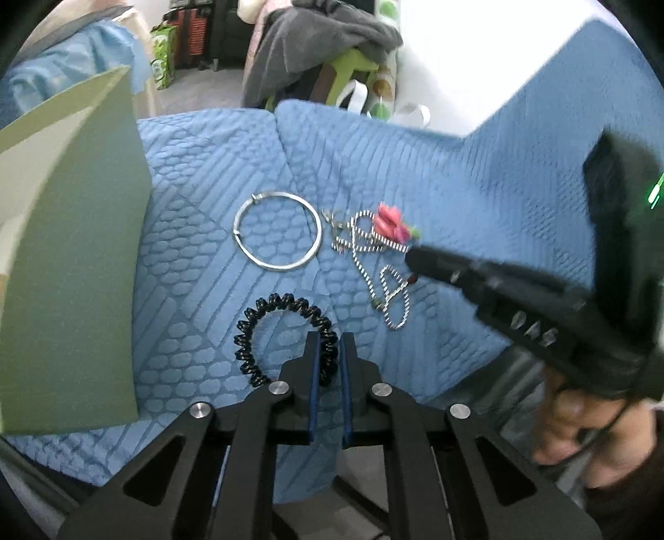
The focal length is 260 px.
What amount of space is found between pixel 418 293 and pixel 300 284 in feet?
0.321

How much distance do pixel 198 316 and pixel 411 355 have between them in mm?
146

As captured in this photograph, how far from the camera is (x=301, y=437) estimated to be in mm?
66

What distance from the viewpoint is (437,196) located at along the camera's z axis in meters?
0.281

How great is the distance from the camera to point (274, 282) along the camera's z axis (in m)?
0.162

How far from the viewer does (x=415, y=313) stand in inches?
7.45

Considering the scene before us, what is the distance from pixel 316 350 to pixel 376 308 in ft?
0.269

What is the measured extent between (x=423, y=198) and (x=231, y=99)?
3.624 ft

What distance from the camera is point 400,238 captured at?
205 mm

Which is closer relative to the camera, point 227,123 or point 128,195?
point 128,195

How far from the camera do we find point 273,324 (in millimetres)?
151

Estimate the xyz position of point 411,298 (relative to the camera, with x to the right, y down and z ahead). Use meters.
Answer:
(0.066, 0.020, 0.195)

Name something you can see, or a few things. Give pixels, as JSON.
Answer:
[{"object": "silver bangle", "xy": [277, 231]}, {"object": "black coil hair tie", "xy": [266, 320]}, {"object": "silver bead chain", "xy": [392, 291]}, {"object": "box", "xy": [70, 270]}]

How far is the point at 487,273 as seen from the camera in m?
0.102

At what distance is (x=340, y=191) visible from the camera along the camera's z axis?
0.219 meters

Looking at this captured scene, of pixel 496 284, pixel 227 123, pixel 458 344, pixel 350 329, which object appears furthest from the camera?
pixel 227 123

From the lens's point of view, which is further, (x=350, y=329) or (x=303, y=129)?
(x=303, y=129)

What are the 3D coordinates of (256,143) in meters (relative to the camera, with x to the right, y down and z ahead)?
(-0.069, -0.124, 0.215)
